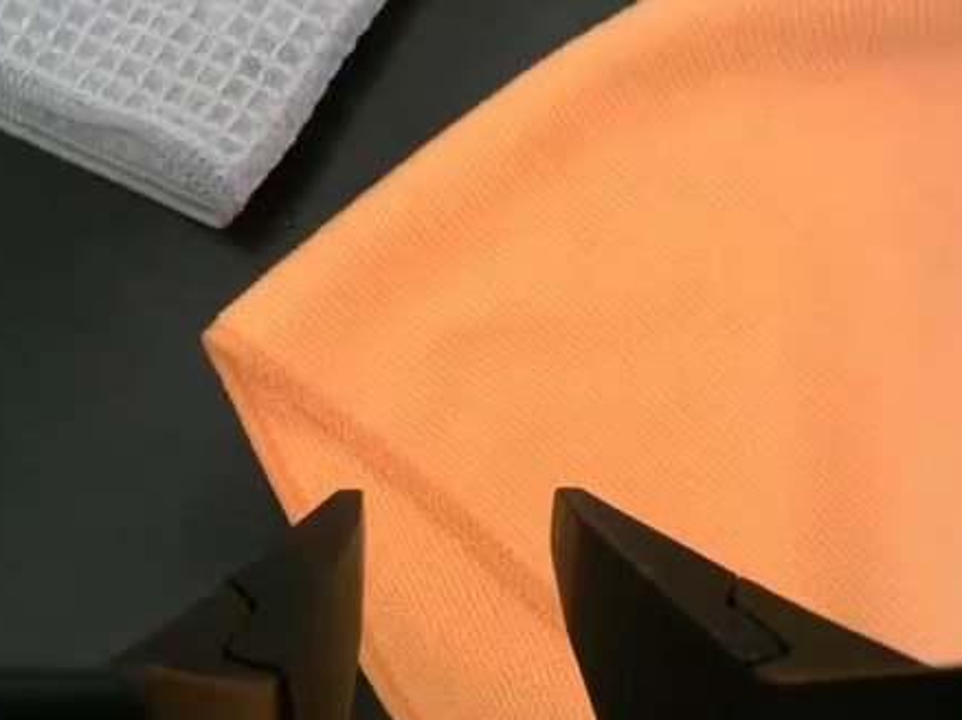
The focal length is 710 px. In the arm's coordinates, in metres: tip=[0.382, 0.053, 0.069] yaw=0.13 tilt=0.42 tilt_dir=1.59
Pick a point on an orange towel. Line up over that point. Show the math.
Orange towel: at (706, 295)
Where the gripper would land: (431, 502)
Error right in the image ≈ 0.071 m
Error up in the image ≈ 0.050 m
Image right, in the arm's axes = (cos(yaw), sin(yaw)) = (cos(0.13), sin(0.13)) = (0.992, 0.130)
Image up, in the arm's axes = (-sin(yaw), cos(yaw)) = (-0.130, 0.992)
Move = error right × image right + error up × image up = 0.071 × (0.992, 0.130) + 0.050 × (-0.130, 0.992) = (0.064, 0.059) m
New position = tip + move = (0.382, 0.053) + (0.064, 0.059) = (0.446, 0.112) m
Length of the move = √(0.064² + 0.059²) = 0.087 m
Already lined up (within 0.02 m)? 0.087 ≥ 0.02, so no
